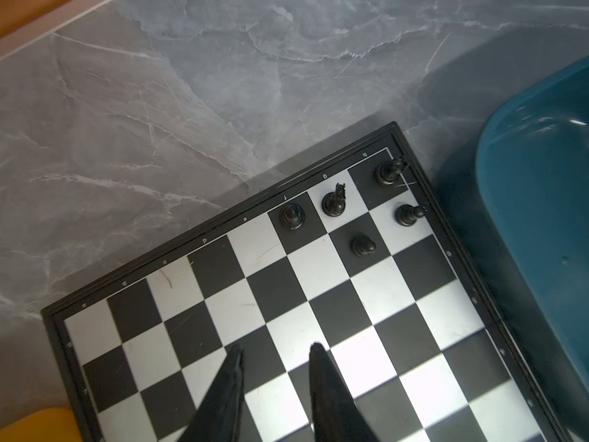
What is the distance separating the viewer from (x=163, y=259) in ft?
0.626

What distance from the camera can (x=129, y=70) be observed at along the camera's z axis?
0.226 m

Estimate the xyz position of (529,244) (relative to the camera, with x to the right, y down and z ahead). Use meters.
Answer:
(0.187, 0.018, 0.213)

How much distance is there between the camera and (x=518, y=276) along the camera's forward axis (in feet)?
0.497

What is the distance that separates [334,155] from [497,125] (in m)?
0.100

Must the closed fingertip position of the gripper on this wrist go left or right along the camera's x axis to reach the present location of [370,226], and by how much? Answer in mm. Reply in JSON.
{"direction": "right", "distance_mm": 65}

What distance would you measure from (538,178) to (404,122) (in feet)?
0.377

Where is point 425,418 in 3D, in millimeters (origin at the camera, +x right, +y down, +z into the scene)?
(92, 131, 185)

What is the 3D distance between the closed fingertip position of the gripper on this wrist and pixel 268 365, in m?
0.104

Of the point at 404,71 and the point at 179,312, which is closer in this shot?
the point at 179,312

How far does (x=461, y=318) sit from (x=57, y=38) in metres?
0.431

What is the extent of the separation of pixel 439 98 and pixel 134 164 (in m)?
0.281

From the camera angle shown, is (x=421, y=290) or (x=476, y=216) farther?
(x=421, y=290)

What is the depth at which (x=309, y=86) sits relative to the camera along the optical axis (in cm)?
22.7

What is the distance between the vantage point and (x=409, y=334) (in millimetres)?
189

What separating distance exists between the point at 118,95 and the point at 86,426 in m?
0.261

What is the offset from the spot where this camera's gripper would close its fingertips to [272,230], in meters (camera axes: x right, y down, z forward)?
(-0.011, -0.042, 0.099)

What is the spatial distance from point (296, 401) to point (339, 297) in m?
0.077

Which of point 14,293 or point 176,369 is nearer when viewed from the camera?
point 176,369

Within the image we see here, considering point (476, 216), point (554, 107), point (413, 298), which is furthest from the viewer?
point (554, 107)

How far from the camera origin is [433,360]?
7.41 inches

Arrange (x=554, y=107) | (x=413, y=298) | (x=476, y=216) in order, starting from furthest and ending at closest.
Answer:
(x=554, y=107), (x=413, y=298), (x=476, y=216)

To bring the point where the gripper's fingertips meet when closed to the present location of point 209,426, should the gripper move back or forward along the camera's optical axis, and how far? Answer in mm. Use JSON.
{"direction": "back", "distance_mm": 36}

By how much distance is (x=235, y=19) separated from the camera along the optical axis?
0.762ft

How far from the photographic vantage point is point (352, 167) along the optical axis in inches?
7.87

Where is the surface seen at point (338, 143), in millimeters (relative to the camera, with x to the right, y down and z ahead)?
(38, -65, 223)

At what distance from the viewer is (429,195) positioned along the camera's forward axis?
0.648ft
